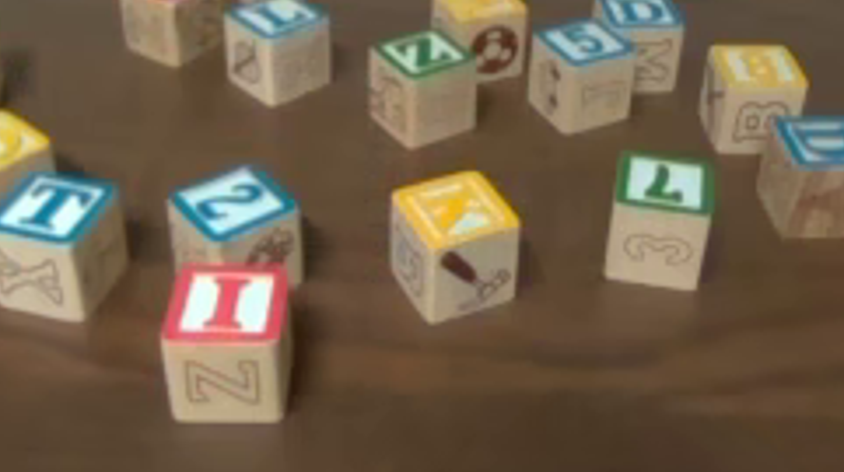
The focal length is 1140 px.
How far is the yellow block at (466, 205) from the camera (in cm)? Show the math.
Physical span ≈ 2.9 cm
Endpoints: (410, 223), (501, 195)
Apparent span = √((501 − 410)² + (223 − 195)²) = 95 px
Distance from the camera = focal length × physical span / apparent span = 1140 × 2.9 / 95 = 34.8 cm
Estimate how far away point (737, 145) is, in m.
0.417
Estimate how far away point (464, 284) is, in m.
0.335
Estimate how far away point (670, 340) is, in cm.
33.7
